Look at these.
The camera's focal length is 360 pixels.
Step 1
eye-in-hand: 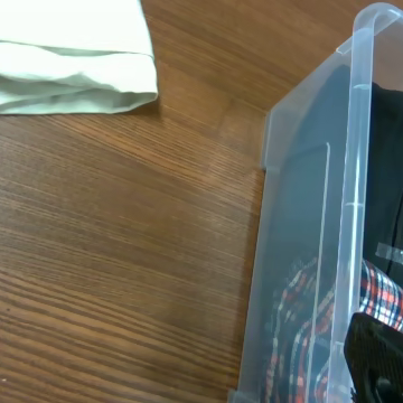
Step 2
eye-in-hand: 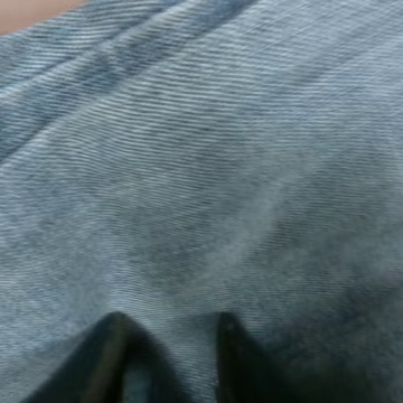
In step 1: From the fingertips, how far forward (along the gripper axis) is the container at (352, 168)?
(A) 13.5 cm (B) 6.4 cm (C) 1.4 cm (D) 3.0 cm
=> (A)
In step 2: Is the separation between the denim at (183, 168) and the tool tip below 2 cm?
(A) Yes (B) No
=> (B)
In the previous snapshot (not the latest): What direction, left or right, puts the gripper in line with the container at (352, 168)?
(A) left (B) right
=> (B)
